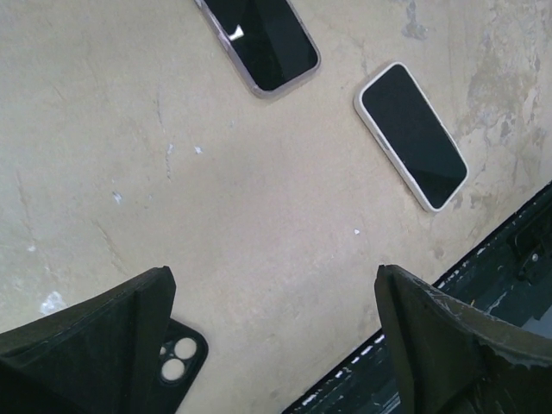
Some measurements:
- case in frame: yes
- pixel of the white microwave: can't see any white microwave
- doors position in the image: no doors in view
